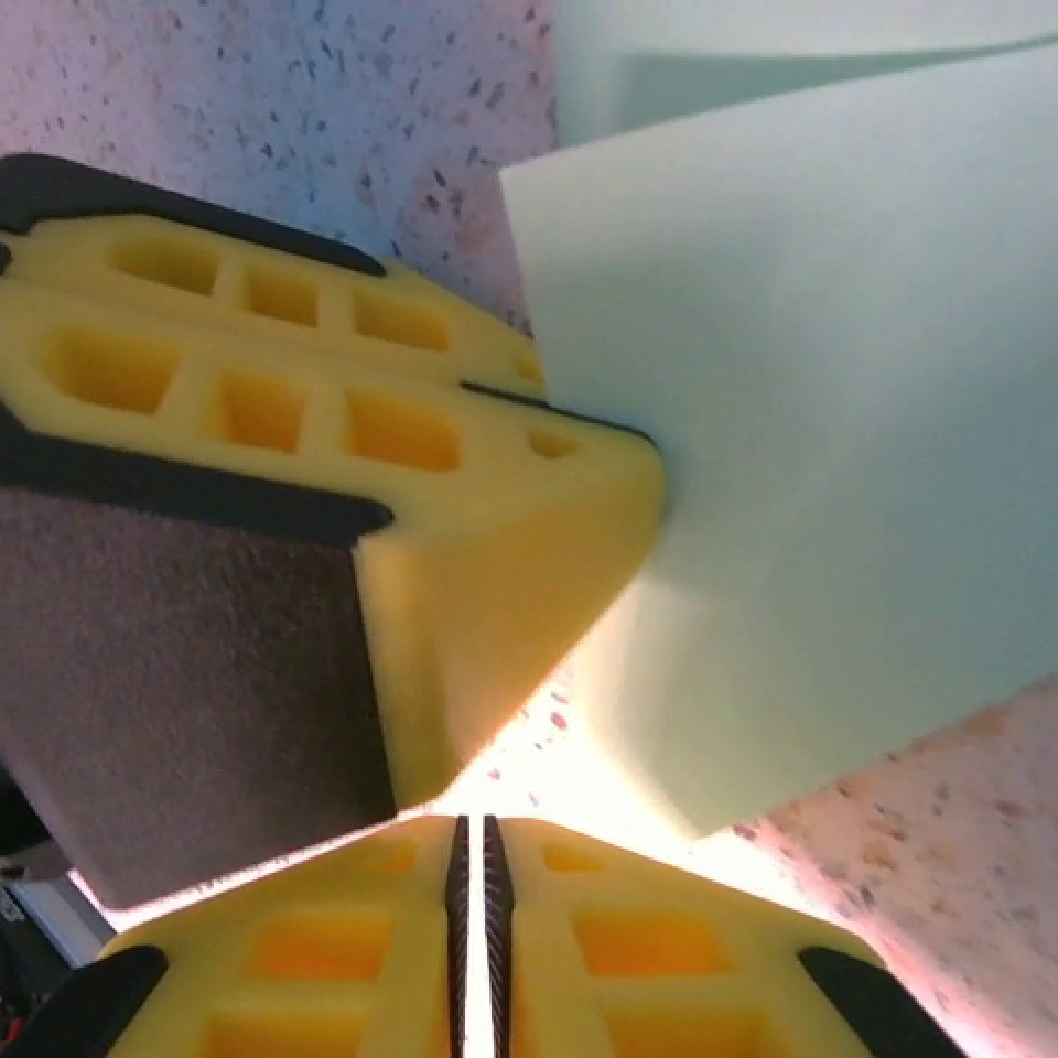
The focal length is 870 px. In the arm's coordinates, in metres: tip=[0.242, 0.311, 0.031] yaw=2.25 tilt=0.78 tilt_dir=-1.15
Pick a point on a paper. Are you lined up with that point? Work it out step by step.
Paper: at (869, 298)
Where the gripper would land if lowered straight down: (610, 768)
Error right in the image ≈ 0.026 m
Error up in the image ≈ 0.058 m
Image right, in the arm's axes = (cos(yaw), sin(yaw)) = (cos(2.25), sin(2.25)) = (-0.628, 0.778)
Image up, in the arm's axes = (-sin(yaw), cos(yaw)) = (-0.778, -0.628)
Move = error right · image right + error up · image up = 0.026 · (-0.628, 0.778) + 0.058 · (-0.778, -0.628) = (-0.061, -0.016) m
New position = tip + move = (0.242, 0.311) + (-0.061, -0.016) = (0.181, 0.295) m
Length of the move = √((-0.061)² + (-0.016)²) = 0.063 m
Lined up (within 0.02 m)? 0.063 ≥ 0.02, so no
